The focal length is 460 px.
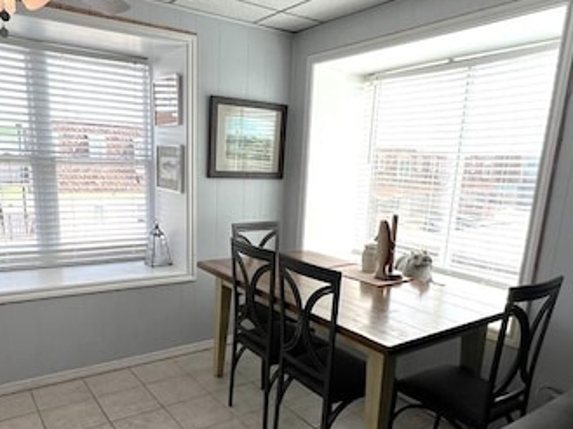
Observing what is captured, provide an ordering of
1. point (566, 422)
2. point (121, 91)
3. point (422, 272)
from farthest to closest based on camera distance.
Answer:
point (121, 91), point (422, 272), point (566, 422)

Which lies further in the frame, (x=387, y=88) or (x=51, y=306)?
(x=387, y=88)

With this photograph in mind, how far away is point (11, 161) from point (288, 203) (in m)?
1.96

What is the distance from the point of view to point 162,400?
259 cm

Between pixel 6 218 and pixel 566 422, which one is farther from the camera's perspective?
pixel 6 218

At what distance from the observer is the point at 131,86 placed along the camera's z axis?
10.9 ft

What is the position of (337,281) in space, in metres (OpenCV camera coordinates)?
(0.19, 0.28, 1.82)

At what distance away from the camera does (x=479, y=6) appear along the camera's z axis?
2483 millimetres

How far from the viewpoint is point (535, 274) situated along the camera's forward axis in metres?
2.26

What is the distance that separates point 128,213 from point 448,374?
96.1 inches

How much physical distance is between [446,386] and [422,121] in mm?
1856

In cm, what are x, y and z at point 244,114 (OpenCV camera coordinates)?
(-32, -69, 337)

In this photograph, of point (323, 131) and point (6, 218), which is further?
point (323, 131)

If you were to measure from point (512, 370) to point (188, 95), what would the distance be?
2.43 m

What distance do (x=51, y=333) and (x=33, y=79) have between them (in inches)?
63.7

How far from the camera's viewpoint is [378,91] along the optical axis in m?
3.56

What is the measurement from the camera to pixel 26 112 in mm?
2912

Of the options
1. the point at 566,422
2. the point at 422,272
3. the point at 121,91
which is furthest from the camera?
the point at 121,91

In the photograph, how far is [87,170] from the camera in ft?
10.4

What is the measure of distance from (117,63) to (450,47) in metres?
2.15

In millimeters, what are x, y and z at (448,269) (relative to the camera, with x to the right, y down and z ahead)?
(1025, 372, 3010)

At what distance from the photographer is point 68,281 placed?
282 centimetres

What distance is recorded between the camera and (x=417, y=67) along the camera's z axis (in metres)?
3.26
